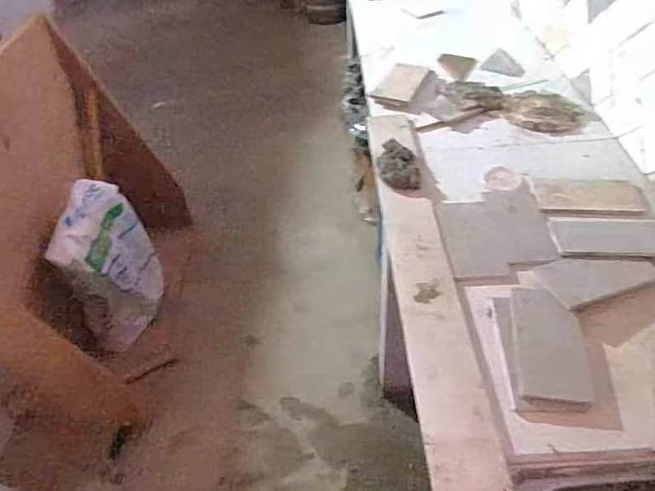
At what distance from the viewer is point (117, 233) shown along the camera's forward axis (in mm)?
1725

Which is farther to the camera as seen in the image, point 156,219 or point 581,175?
point 156,219

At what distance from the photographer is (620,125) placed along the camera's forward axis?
118.5 cm

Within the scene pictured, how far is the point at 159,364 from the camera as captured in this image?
194.9 centimetres

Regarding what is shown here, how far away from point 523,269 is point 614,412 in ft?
0.901

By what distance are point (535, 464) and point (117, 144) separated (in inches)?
76.29

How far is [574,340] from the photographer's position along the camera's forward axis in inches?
31.14

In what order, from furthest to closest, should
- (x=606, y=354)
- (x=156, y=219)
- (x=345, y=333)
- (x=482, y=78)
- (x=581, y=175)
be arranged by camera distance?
(x=156, y=219) → (x=345, y=333) → (x=482, y=78) → (x=581, y=175) → (x=606, y=354)

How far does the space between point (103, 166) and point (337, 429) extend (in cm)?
134.7

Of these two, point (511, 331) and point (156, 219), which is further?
point (156, 219)

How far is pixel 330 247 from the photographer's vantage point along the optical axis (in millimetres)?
2040

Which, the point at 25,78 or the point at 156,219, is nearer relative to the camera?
the point at 25,78

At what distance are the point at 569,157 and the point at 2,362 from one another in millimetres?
1711

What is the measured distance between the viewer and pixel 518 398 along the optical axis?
2.393ft

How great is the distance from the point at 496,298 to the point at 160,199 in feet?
6.029

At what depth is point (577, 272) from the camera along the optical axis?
0.873m

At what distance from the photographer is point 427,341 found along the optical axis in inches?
31.19

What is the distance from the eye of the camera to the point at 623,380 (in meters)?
0.746

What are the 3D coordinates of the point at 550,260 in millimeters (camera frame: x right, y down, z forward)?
(392, 27, 906)

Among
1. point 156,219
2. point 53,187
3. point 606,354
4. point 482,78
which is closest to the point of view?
point 606,354

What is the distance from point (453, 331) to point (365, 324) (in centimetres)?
117.8

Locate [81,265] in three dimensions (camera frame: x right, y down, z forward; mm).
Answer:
(-736, 61, 1587)

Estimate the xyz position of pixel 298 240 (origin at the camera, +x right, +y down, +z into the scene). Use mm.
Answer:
(-112, -21, 2071)
